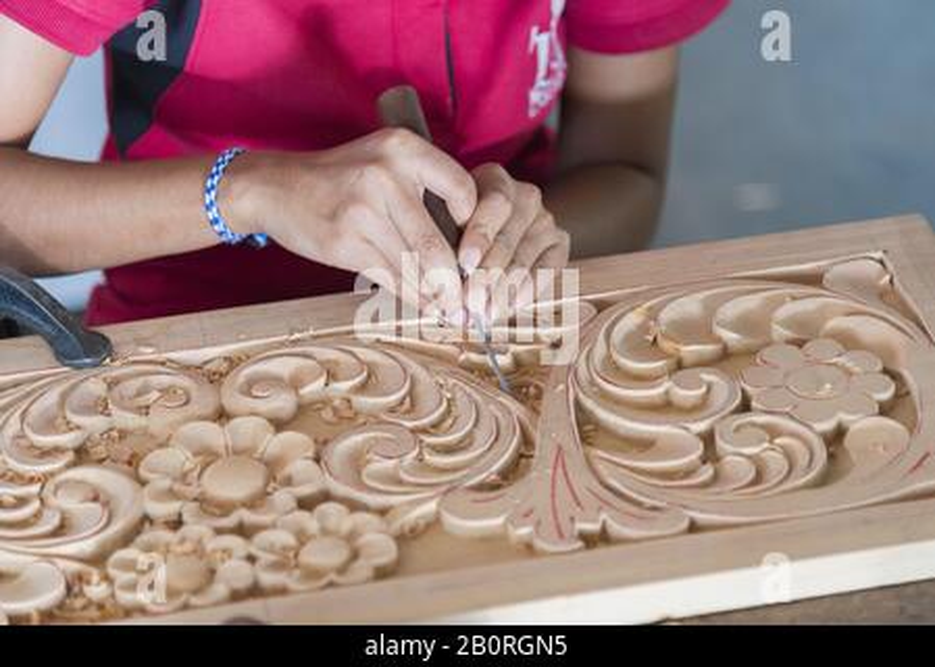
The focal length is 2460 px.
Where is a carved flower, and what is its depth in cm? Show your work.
Position in the image: (230, 474)
Edges: (144, 480), (319, 467)
Span in the image = √((319 − 144)² + (480 − 467)²) = 175 px
Physical span ≈ 9.6 cm
Depth = focal length × physical span ÷ span in the image = 2460 × 9.6 ÷ 175 = 134.9 cm
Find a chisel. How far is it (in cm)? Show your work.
Position in the image: (438, 209)
Edges: (396, 86), (507, 392)
Span in the image = √((507 − 396)² + (392 − 86)²) = 326 px
Physical span ≈ 19.9 cm
Depth = focal length × physical span ÷ span in the image = 2460 × 19.9 ÷ 326 = 150.2 cm
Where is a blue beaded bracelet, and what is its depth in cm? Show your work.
Position in the image: (217, 211)
Edges: (217, 159), (236, 244)
Span in the image = √((236 − 217)² + (244 − 159)²) = 87 px
Physical span ≈ 5.4 cm
Depth = focal length × physical span ÷ span in the image = 2460 × 5.4 ÷ 87 = 152.7 cm
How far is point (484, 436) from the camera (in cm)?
136.5
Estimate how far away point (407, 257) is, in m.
1.410
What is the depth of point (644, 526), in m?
1.308
